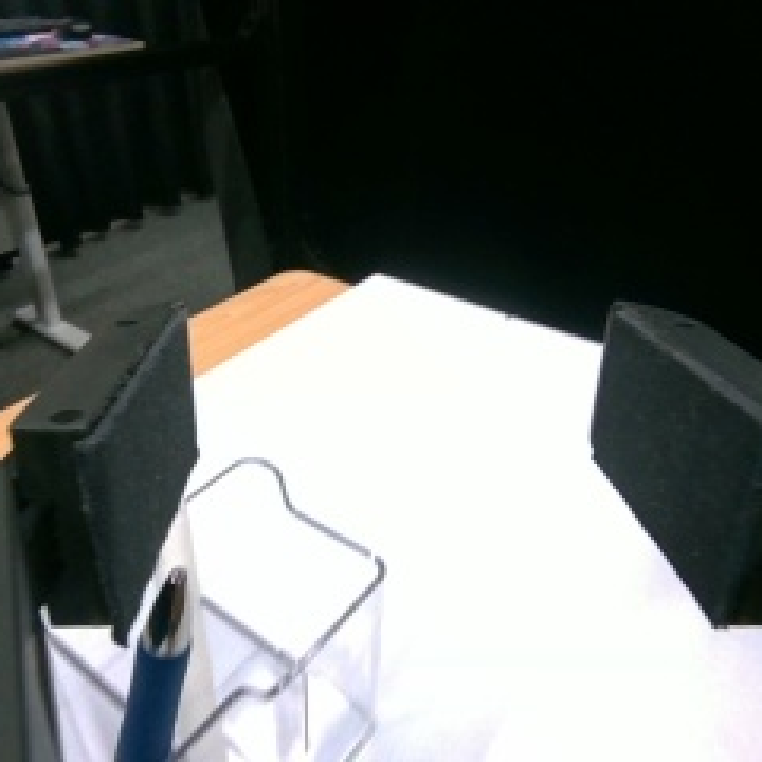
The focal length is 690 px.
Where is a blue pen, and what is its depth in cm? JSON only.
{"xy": [166, 636], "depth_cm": 13.8}
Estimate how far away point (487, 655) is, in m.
0.288
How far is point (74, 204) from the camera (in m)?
2.252
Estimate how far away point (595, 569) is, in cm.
32.5
